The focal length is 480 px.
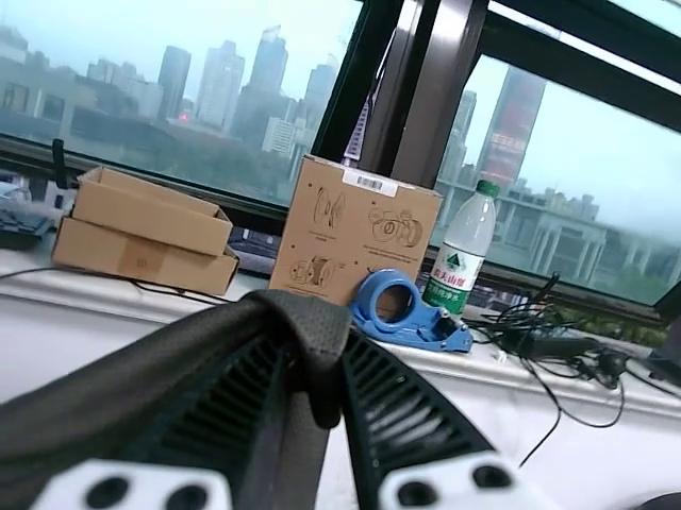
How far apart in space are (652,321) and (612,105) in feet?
1.540

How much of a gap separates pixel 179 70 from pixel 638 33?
0.786 meters

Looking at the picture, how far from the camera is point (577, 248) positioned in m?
1.043

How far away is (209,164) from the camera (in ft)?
2.817

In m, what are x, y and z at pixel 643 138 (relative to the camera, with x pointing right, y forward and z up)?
(0.645, 1.015, 0.230)

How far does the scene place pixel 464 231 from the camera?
689mm

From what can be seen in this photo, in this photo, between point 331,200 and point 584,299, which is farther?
point 584,299

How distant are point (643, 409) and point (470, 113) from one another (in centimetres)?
57.3

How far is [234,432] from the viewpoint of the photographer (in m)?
0.091

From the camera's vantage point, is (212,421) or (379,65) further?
(379,65)

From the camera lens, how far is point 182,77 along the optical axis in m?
0.814

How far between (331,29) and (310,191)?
0.393 m

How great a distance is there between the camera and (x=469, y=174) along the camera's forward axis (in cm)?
95.7

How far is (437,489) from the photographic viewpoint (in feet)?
0.242

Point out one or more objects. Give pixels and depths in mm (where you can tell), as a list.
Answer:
- window (214, 74)
- blue tape dispenser (404, 310)
- water bottle (460, 256)
- taller printed box (356, 227): 618 mm

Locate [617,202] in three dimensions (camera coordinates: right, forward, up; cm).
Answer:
(60.3, 103.6, 9.8)

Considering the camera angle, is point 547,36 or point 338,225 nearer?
point 338,225

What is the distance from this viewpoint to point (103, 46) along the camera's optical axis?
78.1 cm
